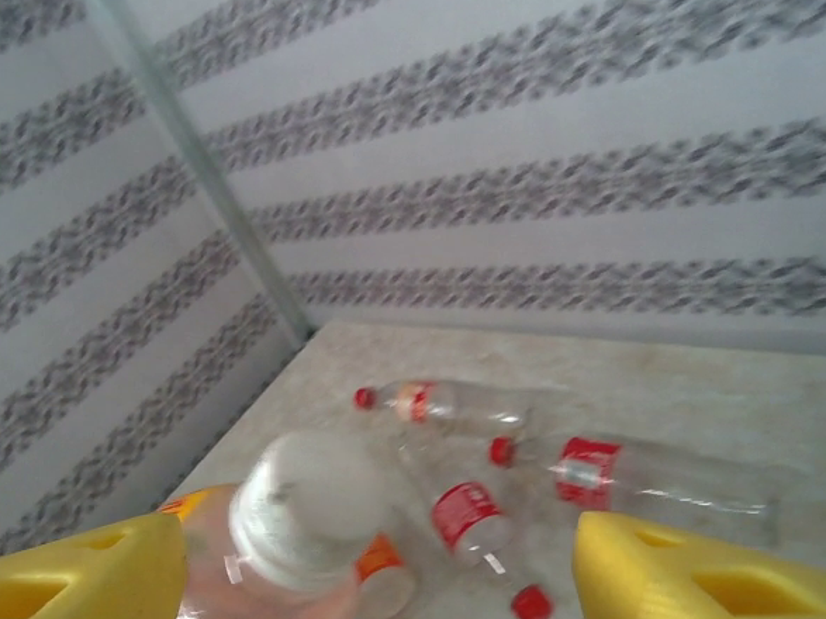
right of the claw: the white cap?
No
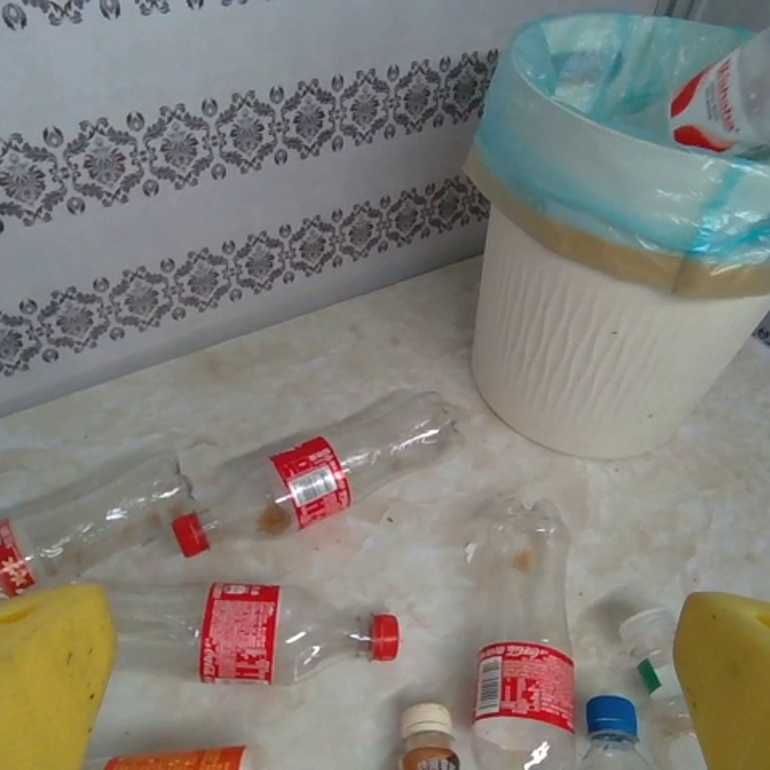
right of the claw: the red-labelled bottle near (220,632)?
No
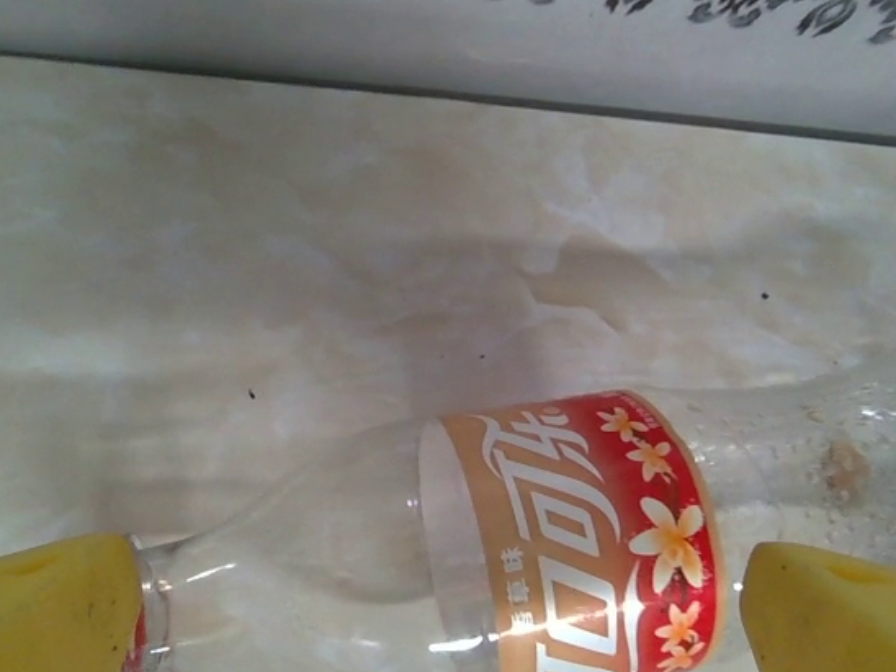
right of the claw: the red label?
Yes
